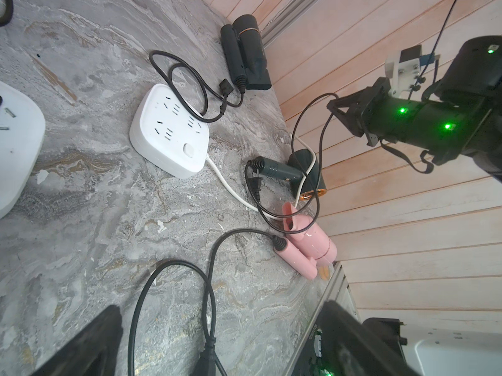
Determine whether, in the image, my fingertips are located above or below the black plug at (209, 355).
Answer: above
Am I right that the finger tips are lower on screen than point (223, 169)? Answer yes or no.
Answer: yes
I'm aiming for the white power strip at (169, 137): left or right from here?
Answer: left
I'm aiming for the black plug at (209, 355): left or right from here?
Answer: left
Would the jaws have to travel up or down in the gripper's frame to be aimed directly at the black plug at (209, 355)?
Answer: down
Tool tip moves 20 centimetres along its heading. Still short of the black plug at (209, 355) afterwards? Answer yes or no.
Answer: no
